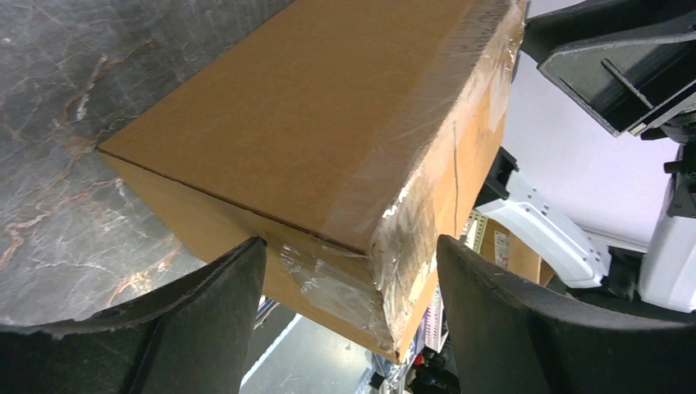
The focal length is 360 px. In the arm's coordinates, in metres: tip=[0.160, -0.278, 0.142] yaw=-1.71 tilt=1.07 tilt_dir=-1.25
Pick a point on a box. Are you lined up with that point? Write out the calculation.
Box: pixel (320, 145)
Spot straight below the gripper: (349, 242)
Gap right in the image ≈ 0.006 m, after correcting for the viewing angle (in raw pixels, the point is left of the landing spot)
Gap up in the image ≈ 0.038 m
Image right, in the arm's axes = (cos(yaw), sin(yaw)) = (cos(-1.71), sin(-1.71)) = (-0.139, -0.990)
Image up, in the arm's axes = (-sin(yaw), cos(yaw)) = (0.990, -0.139)
Move = gap right · image right + gap up · image up = 0.006 · (-0.139, -0.990) + 0.038 · (0.990, -0.139) = (0.037, -0.011) m
New position = tip + move = (0.160, -0.278) + (0.037, -0.011) = (0.197, -0.289) m
Distance to move = √(0.037² + (-0.011)²) = 0.039 m
Lined up (within 0.02 m)? 0.039 ≥ 0.02, so no
